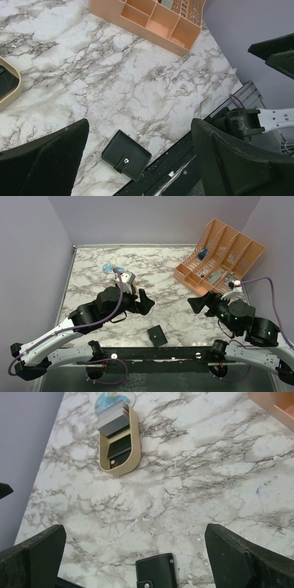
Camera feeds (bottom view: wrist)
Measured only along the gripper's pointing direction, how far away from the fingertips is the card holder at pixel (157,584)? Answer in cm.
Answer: 8.2 cm
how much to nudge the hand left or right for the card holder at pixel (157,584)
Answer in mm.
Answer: 27 mm to the right
